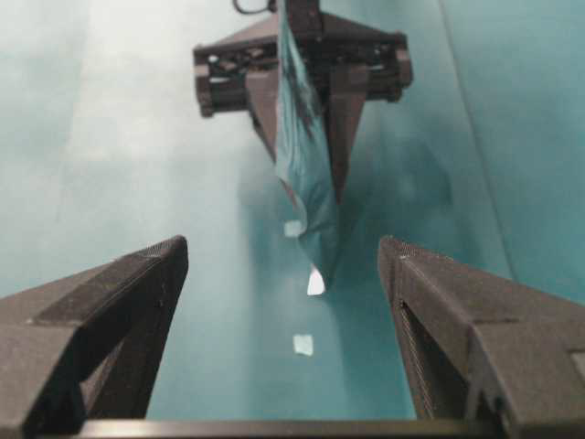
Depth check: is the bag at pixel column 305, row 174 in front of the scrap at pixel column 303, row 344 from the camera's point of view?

yep

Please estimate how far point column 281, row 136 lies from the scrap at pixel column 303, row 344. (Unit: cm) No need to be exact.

16

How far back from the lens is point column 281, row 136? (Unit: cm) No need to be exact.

27

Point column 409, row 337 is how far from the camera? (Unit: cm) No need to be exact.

13

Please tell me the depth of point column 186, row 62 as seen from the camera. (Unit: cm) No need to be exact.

51

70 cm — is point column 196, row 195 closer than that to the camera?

yep

